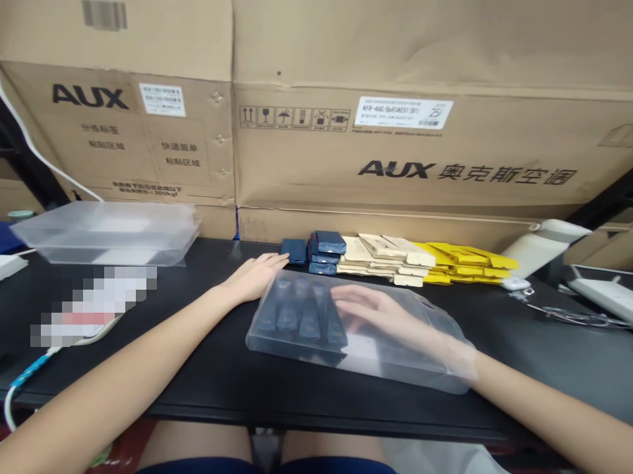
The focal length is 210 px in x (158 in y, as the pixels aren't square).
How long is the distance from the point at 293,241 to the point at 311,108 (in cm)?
32.8

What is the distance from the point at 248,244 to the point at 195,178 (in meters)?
0.241

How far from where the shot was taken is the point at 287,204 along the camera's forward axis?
45.2 cm

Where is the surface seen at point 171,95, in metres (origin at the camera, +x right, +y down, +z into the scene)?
(-0.228, -0.296, 0.295)

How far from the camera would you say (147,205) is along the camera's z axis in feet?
1.255

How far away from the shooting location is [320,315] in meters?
0.270

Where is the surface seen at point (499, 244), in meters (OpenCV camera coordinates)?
(0.430, 0.024, 0.586)

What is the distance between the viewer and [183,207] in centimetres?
40.2

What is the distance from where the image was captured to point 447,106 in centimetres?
36.7

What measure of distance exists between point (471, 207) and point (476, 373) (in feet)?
1.320

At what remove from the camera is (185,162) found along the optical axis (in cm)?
36.4

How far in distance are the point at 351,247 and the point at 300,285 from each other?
0.624 ft

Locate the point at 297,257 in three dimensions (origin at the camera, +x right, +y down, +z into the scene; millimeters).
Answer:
(-43, 57, 434)

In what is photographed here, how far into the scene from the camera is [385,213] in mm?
490

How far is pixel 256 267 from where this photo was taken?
13.69 inches

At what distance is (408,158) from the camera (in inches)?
15.97
